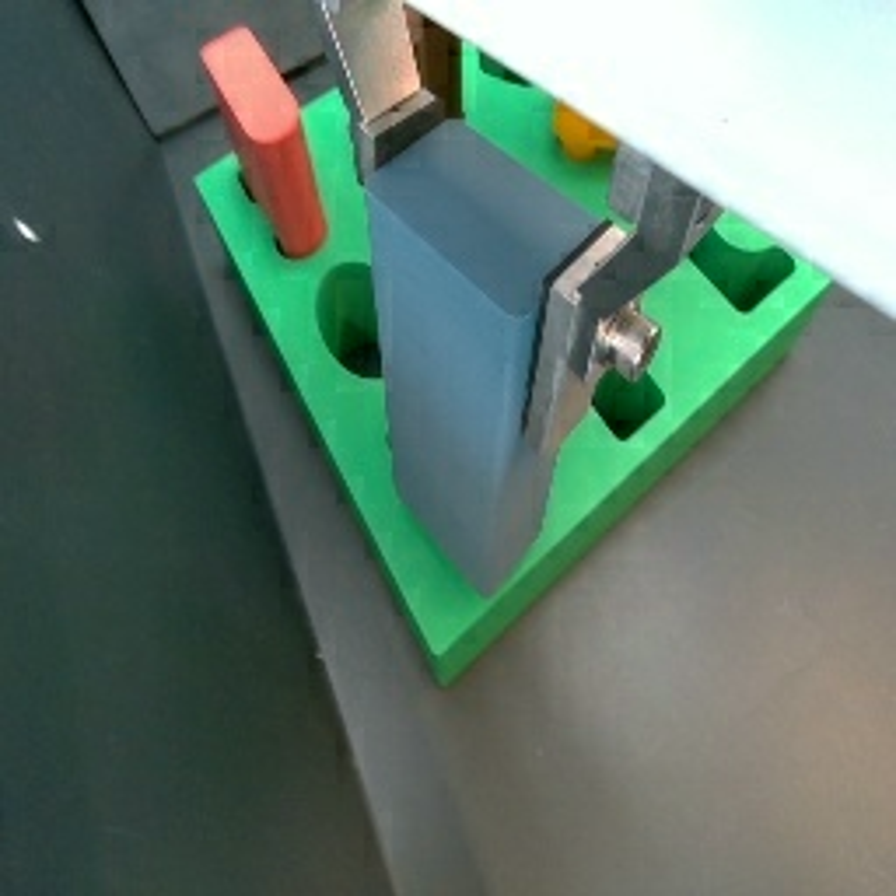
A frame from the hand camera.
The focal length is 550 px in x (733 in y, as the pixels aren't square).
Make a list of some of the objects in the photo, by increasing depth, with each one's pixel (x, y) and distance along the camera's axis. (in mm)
- red block: [260, 113], 228 mm
- green board with holes: [726, 316], 242 mm
- yellow block: [582, 138], 265 mm

